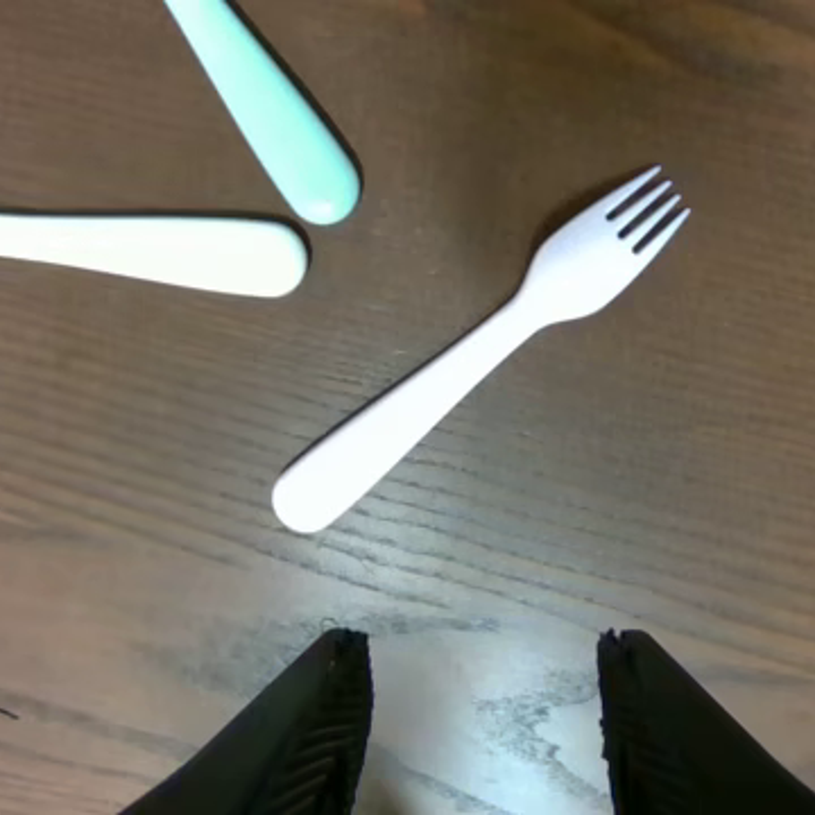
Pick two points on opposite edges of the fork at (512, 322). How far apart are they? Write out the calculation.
Actual span ≈ 15.9 cm
Endpoints: (276, 512), (672, 195)
Span in pixels = √((672 - 276)² + (512 - 195)²) = 507 px
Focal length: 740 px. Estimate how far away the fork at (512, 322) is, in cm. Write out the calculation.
Distance = focal length × actual span / span in pixels = 740 × 15.9 / 507 = 23.2 cm
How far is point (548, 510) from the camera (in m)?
0.24
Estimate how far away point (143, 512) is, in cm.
24.3
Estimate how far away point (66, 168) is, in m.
0.22
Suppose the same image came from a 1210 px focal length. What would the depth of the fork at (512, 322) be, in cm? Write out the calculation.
Distance = focal length × actual span / span in pixels = 1210 × 15.9 / 507 = 37.9 cm
